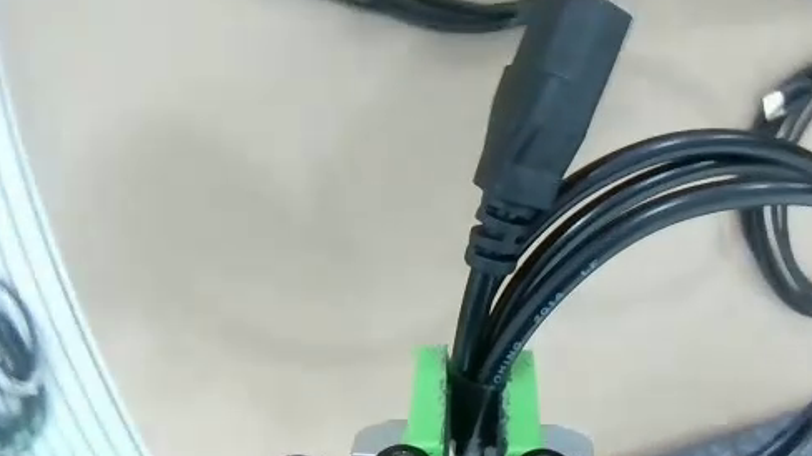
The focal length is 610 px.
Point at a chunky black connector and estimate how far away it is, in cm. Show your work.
Pixel: (551, 87)
Edge pixels: (500, 83), (589, 120)
Size in the image = √((589 − 500)² + (120 − 83)²) = 96 px
True size ≈ 1.8 cm
Depth = focal length × true size ÷ size in the image = 610 × 1.8 ÷ 96 = 11.4 cm
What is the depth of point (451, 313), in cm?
31.9
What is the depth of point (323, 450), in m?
0.34
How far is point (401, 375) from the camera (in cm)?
33.0
